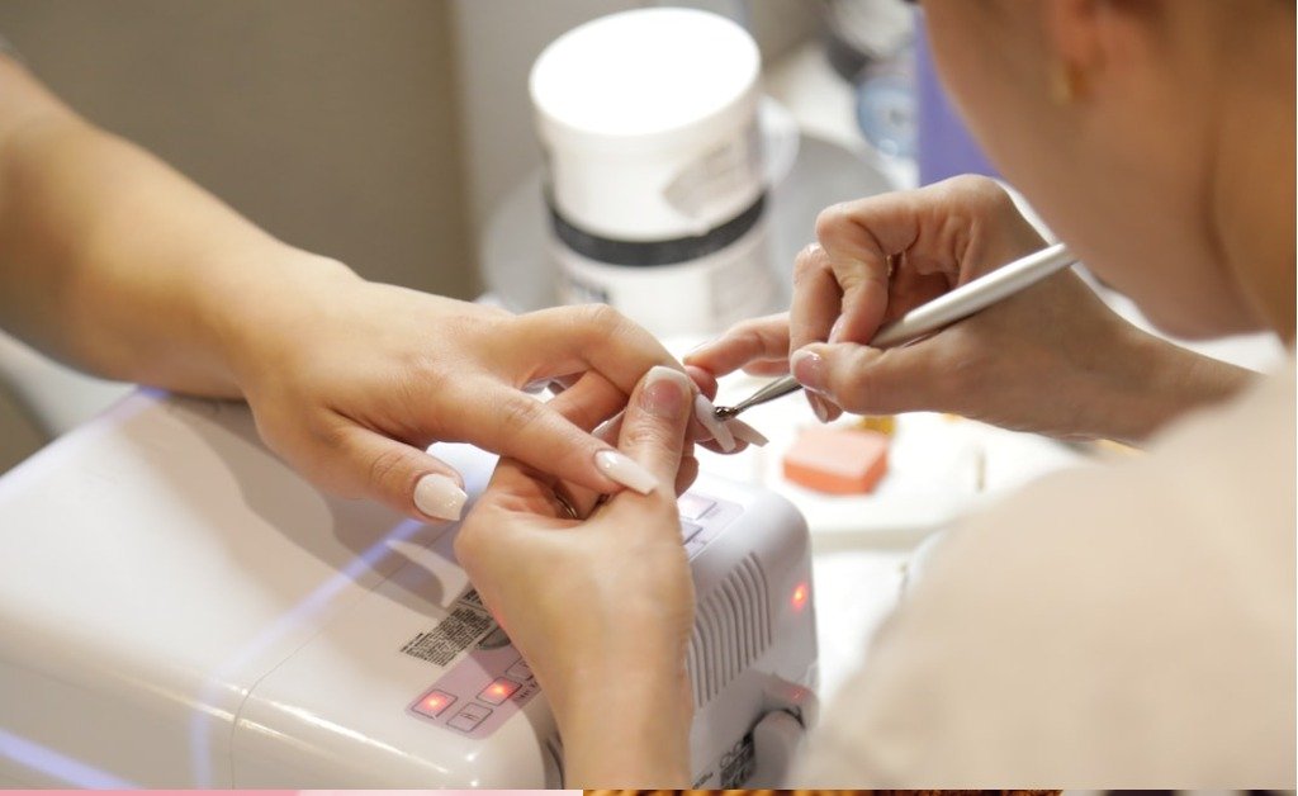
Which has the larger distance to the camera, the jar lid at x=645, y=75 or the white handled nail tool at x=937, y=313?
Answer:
jar lid
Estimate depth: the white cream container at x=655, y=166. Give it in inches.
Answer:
37.5
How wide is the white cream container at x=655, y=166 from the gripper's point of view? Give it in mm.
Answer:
90
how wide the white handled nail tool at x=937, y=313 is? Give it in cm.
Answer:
0.9
